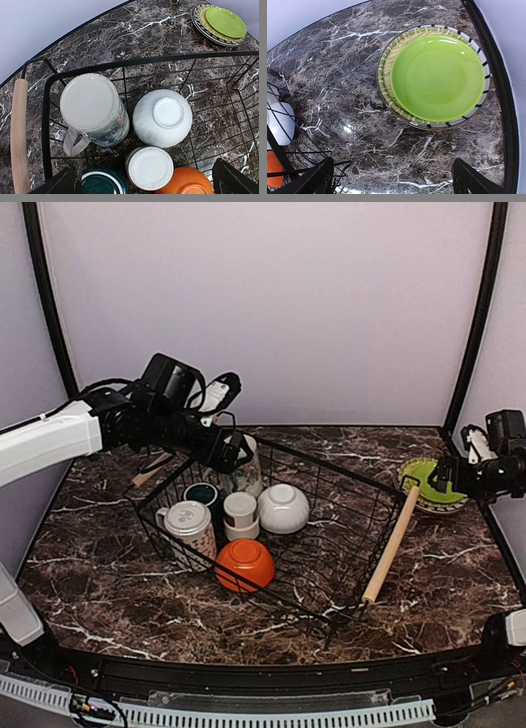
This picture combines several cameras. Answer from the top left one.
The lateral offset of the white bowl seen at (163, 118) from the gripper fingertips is 2.8 cm to the right.
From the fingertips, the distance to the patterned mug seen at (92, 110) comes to 10.7 cm.
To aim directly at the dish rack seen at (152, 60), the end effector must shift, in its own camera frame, up.
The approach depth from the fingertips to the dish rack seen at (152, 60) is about 16.2 cm.
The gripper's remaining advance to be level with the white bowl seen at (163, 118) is 14.8 cm.
